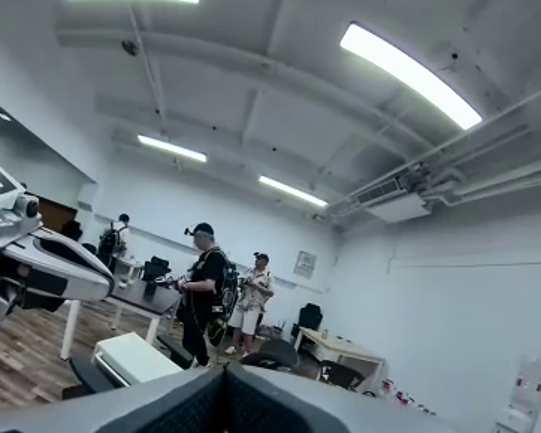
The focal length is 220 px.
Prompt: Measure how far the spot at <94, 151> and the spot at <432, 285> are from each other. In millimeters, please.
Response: 5780

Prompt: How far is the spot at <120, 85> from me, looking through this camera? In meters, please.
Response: 2.79

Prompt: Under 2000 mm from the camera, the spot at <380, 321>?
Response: No.

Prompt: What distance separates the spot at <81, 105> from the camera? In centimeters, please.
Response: 273

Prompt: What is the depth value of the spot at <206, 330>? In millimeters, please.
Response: 1758

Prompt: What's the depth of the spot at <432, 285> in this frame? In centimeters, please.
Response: 251

